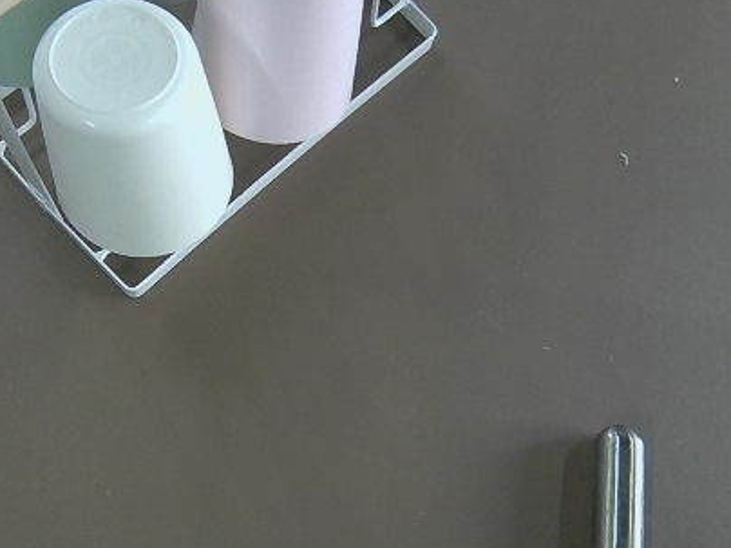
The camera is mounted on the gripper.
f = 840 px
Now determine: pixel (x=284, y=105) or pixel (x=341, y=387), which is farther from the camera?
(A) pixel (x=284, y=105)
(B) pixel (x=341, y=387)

(B) pixel (x=341, y=387)

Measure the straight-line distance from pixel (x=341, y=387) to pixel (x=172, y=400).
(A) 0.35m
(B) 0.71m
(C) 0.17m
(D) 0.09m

(D) 0.09m

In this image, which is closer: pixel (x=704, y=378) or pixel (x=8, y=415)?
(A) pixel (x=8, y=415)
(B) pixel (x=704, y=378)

(A) pixel (x=8, y=415)

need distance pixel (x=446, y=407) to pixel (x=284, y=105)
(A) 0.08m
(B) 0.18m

(B) 0.18m

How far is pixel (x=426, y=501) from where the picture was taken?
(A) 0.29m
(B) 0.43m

(B) 0.43m

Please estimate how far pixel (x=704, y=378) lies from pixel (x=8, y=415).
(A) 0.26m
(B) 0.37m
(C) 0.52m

(B) 0.37m

